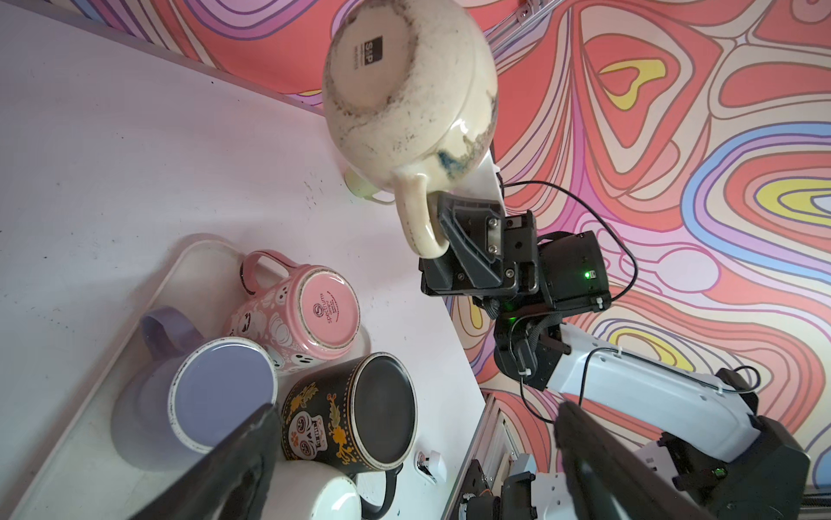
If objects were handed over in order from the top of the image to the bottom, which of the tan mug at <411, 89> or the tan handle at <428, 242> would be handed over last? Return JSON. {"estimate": "the tan handle"}
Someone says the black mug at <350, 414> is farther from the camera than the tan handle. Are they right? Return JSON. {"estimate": "yes"}
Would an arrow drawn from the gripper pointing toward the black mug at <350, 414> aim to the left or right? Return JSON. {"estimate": "left"}
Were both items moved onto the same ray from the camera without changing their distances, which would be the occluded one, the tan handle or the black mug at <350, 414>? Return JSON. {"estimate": "the black mug"}
